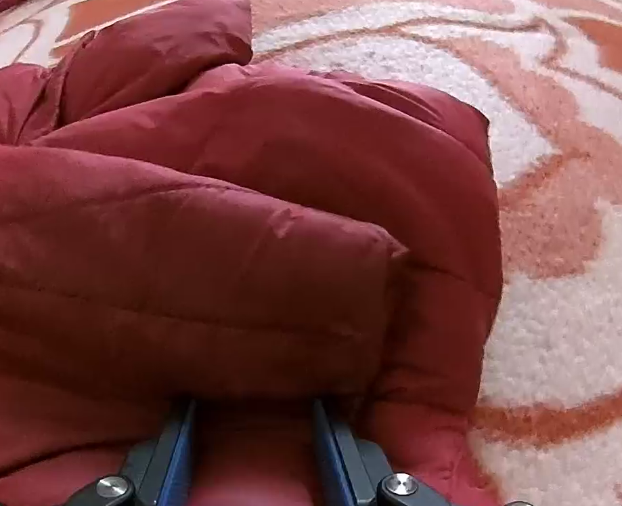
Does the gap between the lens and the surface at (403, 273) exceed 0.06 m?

Yes

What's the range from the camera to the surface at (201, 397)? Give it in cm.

10.7 cm

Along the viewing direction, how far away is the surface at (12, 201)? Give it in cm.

9.9 cm

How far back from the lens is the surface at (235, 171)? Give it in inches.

4.8 in

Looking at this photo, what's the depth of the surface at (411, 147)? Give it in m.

0.121 m

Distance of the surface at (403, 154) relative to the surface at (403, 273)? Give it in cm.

3.6 cm

